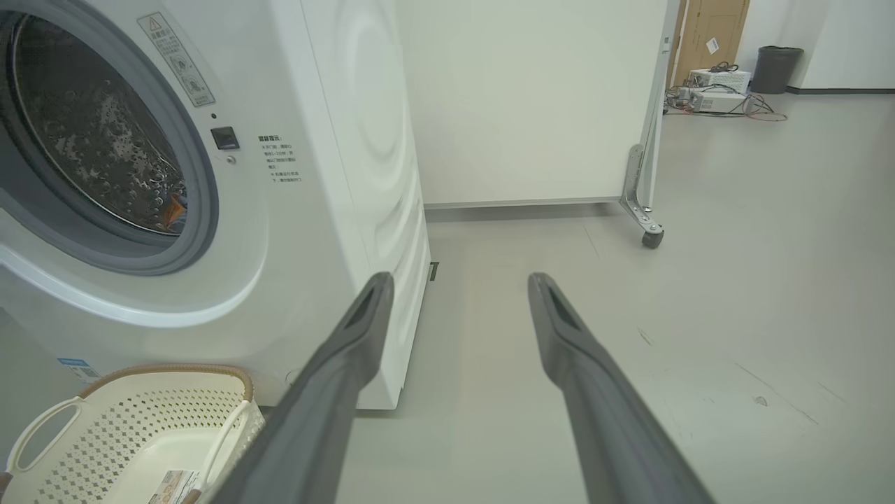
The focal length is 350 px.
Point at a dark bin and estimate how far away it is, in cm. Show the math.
Pixel: (778, 58)
Endpoints: (756, 65), (791, 73)
Apparent span = √((791 - 756)² + (73 - 65)²) = 36 px
Real span ≈ 21.9 cm
Distance = focal length × real span / apparent span = 350 × 21.9 / 36 = 212.9 cm
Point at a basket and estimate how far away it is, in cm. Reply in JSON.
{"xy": [166, 424], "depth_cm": 52.5}
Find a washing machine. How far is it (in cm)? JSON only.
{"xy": [212, 198], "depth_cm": 34.9}
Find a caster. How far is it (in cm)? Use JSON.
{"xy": [651, 239], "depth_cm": 84.3}
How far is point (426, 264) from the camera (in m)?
0.786
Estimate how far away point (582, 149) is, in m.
0.885
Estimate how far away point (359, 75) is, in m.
0.394
